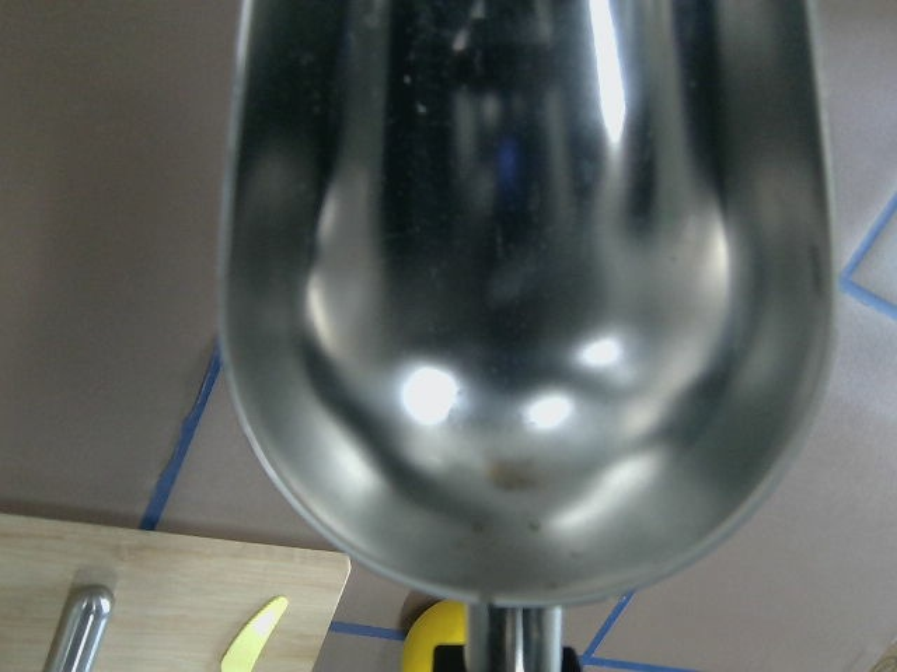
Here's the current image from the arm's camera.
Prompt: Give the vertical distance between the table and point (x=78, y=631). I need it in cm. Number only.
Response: 3.6

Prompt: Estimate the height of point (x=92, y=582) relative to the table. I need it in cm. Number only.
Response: 1.7

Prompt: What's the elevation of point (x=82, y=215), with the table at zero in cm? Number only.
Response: 0.0

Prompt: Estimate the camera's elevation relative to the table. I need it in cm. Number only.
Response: 37.0

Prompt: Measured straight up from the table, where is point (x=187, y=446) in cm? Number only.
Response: 0.0

